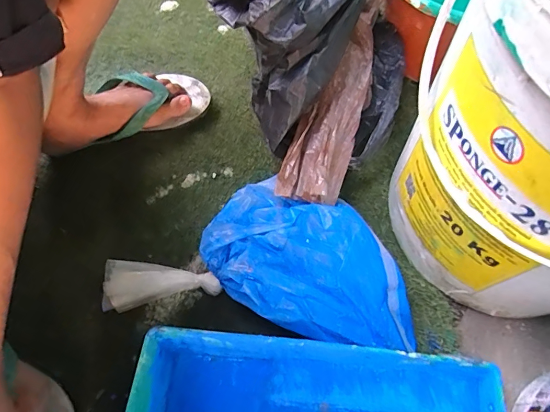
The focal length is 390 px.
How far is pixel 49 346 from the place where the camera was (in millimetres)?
436

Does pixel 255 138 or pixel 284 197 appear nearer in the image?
pixel 284 197

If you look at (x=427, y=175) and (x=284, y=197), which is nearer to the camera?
(x=427, y=175)

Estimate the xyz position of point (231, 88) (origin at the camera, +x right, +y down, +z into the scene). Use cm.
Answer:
(-6.7, -18.0, 60.3)

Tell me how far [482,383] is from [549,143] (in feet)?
0.835

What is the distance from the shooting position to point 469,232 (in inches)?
13.46

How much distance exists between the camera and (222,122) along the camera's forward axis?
578 millimetres

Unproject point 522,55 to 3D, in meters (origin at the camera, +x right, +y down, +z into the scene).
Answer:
(0.130, -0.079, 0.206)

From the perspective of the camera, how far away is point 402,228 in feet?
1.527

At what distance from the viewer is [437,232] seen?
390 mm

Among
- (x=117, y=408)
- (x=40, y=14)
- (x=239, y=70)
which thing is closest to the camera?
(x=40, y=14)

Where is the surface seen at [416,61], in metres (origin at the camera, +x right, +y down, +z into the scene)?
(0.203, -0.207, 0.563)

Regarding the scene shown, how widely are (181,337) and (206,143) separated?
0.908 ft

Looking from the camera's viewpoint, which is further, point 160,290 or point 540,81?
point 160,290

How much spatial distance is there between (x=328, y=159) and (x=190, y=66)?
31.1 cm

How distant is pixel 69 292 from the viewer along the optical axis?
46.1 centimetres

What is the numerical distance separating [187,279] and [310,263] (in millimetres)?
143

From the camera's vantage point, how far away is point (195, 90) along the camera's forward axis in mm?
575

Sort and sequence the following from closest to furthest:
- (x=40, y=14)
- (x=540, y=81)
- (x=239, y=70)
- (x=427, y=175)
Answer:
(x=540, y=81)
(x=40, y=14)
(x=427, y=175)
(x=239, y=70)

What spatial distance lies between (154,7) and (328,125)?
42.7 cm

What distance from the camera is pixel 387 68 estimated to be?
524 mm

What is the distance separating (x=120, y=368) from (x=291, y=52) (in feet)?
1.295

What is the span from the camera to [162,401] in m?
0.401
